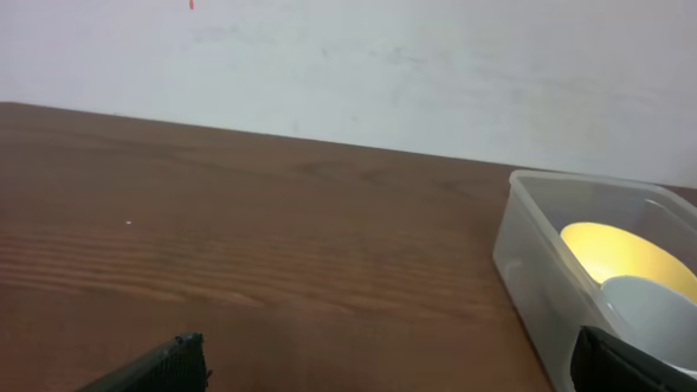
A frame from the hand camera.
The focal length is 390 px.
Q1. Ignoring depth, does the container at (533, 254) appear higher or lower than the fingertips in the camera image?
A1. In the camera image, the container at (533, 254) appears higher than the fingertips.

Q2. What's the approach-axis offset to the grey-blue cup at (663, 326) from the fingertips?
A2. About 13.1 centimetres.

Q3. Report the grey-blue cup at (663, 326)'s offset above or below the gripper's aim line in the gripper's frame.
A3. It's 11.3 centimetres down in the gripper's frame.

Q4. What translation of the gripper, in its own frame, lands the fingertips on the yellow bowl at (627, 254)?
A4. The gripper should go 23.4 centimetres right, 12.1 centimetres down and 23.9 centimetres forward.

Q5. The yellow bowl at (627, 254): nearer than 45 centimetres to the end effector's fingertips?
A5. yep

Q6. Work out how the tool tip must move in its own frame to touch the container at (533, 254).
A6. The hand-frame displacement from the fingertips to the container at (533, 254) is 12.6 centimetres right, 9.8 centimetres down and 20.1 centimetres forward.

